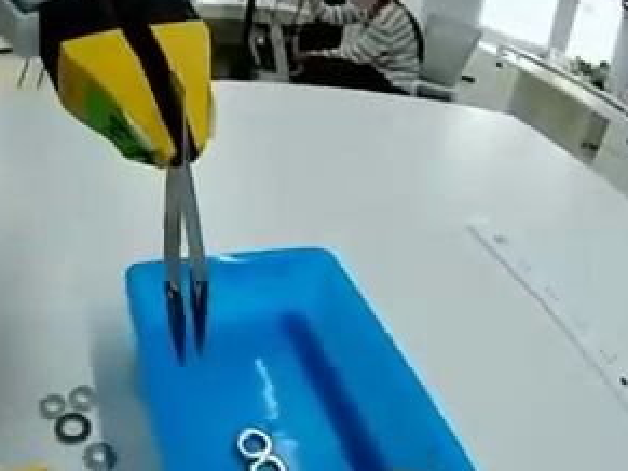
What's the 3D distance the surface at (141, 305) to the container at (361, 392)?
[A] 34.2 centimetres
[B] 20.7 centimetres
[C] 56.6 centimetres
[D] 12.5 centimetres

[D]

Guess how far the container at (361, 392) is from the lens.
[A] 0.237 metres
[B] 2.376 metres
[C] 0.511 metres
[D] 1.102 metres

[A]

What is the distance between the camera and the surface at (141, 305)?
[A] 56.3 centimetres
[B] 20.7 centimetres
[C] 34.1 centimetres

[B]

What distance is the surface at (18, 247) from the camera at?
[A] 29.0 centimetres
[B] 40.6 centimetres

[A]

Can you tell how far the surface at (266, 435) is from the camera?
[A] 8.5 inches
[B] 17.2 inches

[A]

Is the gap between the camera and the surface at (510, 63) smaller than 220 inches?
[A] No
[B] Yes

[B]

